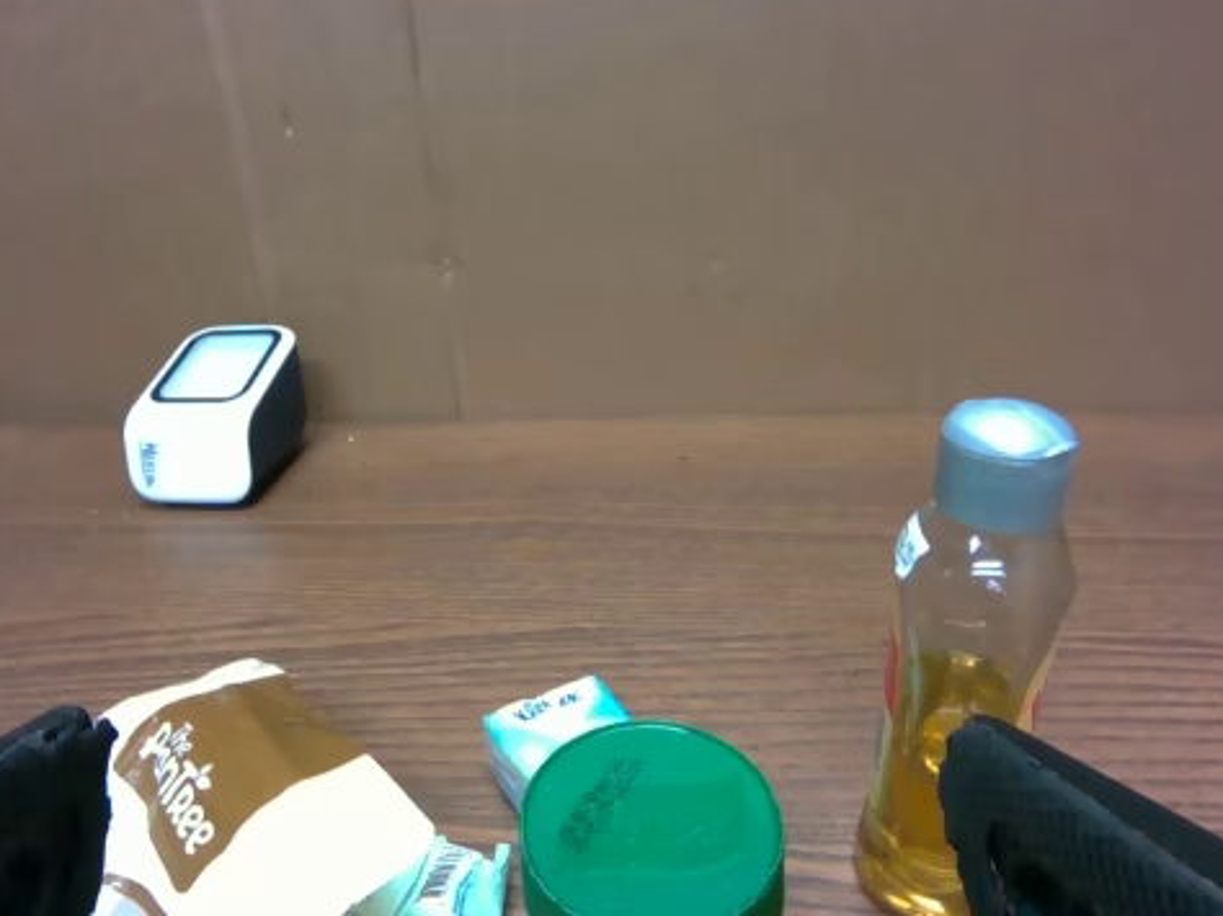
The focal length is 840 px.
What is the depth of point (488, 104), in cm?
55.7
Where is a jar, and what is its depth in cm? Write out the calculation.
Pixel: (648, 819)
Opposite edges: (519, 817), (780, 817)
Span in the image = 780 - 519 = 261 px
Real span ≈ 6.5 cm
Depth = focal length · real span / span in the image = 840 · 6.5 / 261 = 20.9 cm
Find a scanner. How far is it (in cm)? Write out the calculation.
Pixel: (212, 416)
Opposite edges: (127, 416), (305, 416)
Span in the image = 305 - 127 = 178 px
Real span ≈ 11.6 cm
Depth = focal length · real span / span in the image = 840 · 11.6 / 178 = 54.7 cm
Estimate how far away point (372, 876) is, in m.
0.232
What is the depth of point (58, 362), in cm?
69.8
